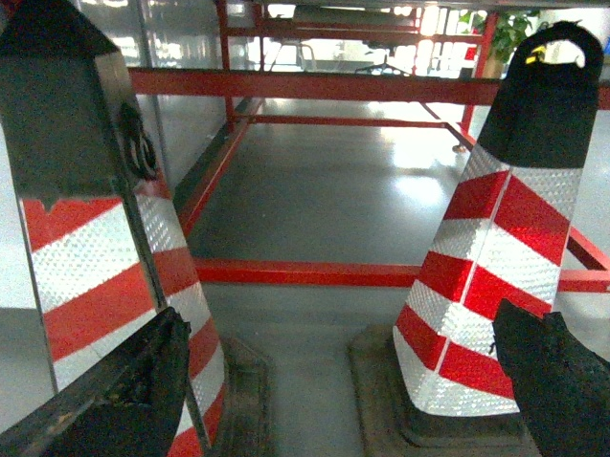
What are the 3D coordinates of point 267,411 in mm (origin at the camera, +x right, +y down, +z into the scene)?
(-66, 327, 681)

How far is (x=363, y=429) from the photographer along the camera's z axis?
675 millimetres

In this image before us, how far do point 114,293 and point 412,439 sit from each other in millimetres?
534

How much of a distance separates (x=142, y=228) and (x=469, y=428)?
608 mm

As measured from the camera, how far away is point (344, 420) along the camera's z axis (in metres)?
0.713

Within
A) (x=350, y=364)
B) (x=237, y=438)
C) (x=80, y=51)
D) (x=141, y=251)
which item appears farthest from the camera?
(x=350, y=364)

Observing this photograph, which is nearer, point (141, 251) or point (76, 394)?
point (76, 394)

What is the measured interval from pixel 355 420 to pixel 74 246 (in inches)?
22.44

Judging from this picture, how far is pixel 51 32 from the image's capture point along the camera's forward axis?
33.4 cm

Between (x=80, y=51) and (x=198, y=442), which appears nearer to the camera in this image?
(x=80, y=51)

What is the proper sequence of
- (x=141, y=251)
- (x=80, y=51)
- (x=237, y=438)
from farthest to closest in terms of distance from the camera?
(x=237, y=438)
(x=141, y=251)
(x=80, y=51)

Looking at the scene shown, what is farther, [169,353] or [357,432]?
[357,432]

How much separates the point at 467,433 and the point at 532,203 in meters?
0.412

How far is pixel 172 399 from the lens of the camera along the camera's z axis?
3.24 inches

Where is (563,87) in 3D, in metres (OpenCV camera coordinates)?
(0.295, -0.162, 0.437)

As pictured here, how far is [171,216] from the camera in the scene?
49.1 centimetres

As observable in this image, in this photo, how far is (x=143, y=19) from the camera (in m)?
1.103

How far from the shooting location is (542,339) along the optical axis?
3.29 inches

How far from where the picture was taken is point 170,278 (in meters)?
0.464

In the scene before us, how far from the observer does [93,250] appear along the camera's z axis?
0.401 m

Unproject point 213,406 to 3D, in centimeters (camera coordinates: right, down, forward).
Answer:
(-13.9, 27.2, 58.2)

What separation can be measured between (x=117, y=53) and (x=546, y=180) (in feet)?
1.645

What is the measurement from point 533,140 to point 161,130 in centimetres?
108.6
